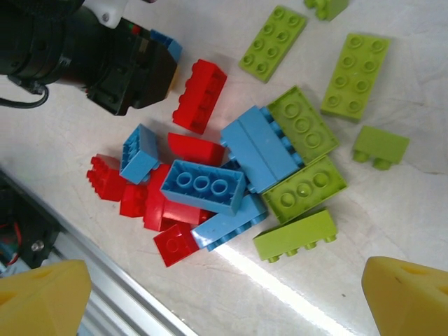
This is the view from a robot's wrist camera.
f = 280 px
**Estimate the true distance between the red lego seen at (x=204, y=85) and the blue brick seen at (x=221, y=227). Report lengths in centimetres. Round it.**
13 cm

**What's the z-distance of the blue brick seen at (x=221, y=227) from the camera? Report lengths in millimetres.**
234 mm

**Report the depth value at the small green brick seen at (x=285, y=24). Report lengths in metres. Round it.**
0.25 m

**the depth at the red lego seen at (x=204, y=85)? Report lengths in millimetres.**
247 mm

